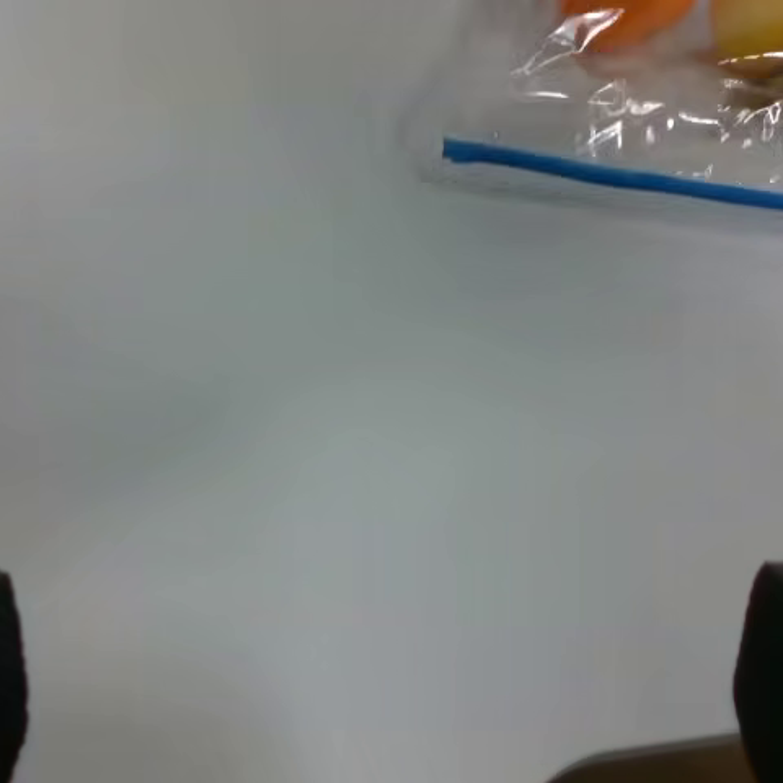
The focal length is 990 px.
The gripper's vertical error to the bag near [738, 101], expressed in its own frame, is 2 centimetres up.
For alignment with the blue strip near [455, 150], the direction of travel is right.
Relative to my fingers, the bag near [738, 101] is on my right.
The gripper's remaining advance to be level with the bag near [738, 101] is 40 centimetres.
